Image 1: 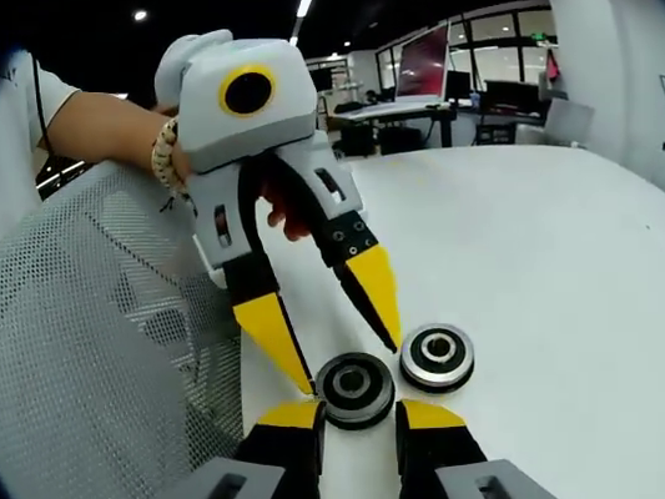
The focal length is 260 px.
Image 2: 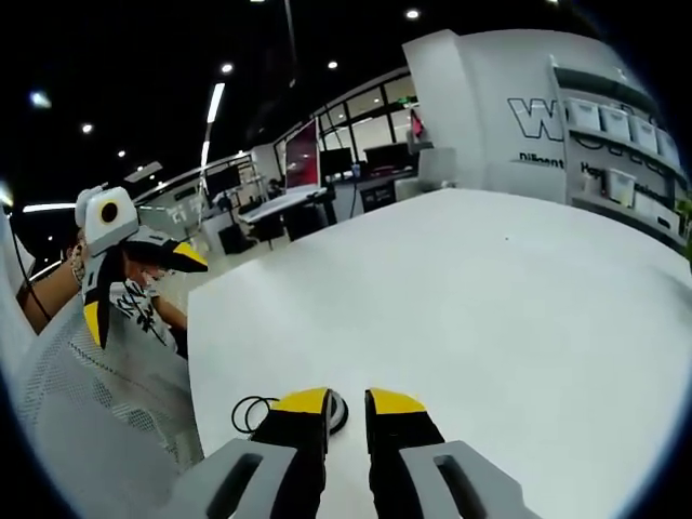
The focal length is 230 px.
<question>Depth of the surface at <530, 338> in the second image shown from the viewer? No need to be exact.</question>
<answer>Depth: 7 inches.</answer>
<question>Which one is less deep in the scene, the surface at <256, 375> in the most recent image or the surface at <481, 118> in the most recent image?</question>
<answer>Pretty sure it's the surface at <256, 375> in the most recent image.</answer>
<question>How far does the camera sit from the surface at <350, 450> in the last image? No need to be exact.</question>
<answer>About 5 inches from the camera.</answer>
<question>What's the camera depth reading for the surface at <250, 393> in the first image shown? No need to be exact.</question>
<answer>Approximately 6 inches.</answer>
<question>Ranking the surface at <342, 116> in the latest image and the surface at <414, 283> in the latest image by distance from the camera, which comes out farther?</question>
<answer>It would be the surface at <342, 116> in the latest image.</answer>
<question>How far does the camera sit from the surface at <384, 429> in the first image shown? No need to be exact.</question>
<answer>Maybe 4 inches.</answer>
